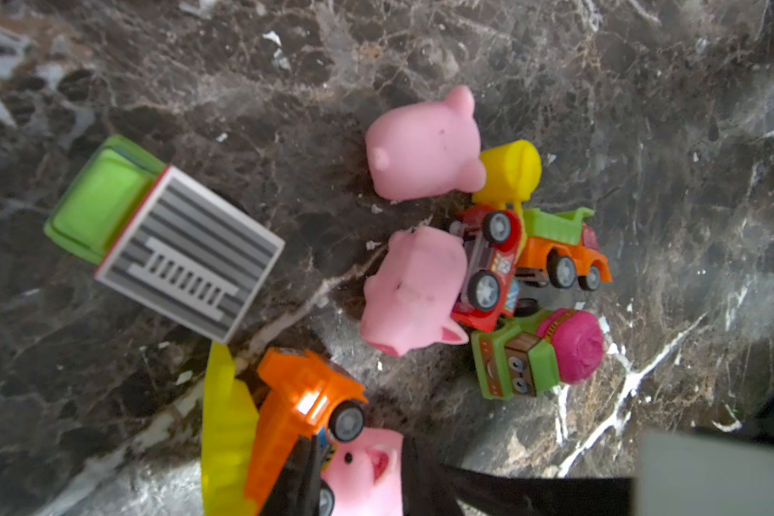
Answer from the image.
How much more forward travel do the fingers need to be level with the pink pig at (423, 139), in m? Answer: 0.055 m
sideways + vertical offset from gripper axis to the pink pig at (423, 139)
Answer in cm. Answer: 2.0 cm right and 6.9 cm up
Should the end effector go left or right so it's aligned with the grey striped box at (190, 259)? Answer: Left
